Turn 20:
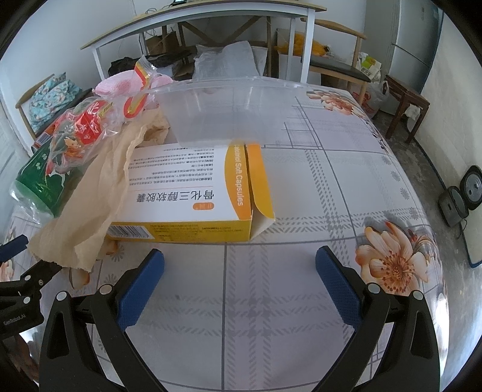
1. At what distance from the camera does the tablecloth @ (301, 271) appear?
0.111 m.
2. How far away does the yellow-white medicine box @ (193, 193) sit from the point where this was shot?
0.106 m.
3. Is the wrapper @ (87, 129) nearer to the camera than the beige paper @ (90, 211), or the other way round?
The beige paper.
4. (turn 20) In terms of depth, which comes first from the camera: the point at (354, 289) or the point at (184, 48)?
The point at (354, 289).
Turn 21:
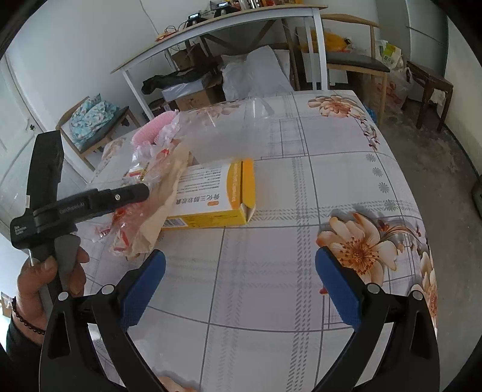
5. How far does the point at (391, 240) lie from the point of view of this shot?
0.135 m.
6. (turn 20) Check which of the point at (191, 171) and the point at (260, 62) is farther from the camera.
The point at (260, 62).
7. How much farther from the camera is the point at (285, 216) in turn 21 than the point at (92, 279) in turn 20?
0.087 m.
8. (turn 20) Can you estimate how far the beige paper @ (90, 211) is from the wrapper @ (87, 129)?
0.080 m.
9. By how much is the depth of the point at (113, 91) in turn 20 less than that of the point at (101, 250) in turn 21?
0.075 m.
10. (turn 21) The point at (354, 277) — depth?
0.073 m.
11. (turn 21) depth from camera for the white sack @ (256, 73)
1.131 m.
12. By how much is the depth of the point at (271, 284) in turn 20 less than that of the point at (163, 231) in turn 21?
0.111 m.
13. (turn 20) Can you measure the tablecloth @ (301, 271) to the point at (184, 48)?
2.010 m.
